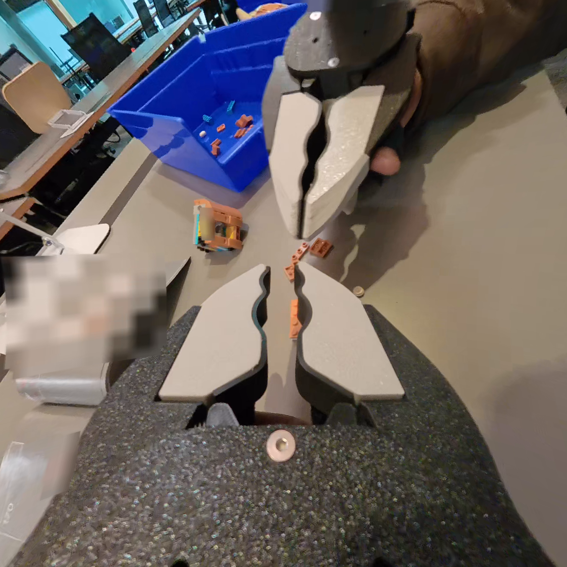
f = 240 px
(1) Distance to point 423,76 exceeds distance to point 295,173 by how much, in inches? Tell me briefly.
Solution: The front-to-back separation from point 295,173 back to point 423,76 is 1.6 in.
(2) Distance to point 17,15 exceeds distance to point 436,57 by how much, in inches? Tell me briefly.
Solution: The front-to-back separation from point 436,57 back to point 17,15 is 153.1 in.
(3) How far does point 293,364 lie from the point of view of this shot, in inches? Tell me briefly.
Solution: In camera coordinates, point 293,364 has a depth of 7.0 in.
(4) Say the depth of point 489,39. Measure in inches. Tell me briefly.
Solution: Relative to the camera, point 489,39 sits at a depth of 7.4 in.
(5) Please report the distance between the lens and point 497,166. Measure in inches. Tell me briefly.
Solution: Along the camera's viewing axis, point 497,166 is 7.8 in out.
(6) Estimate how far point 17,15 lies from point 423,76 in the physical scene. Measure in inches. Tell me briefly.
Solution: From point 423,76 to point 17,15 it is 295.5 in.
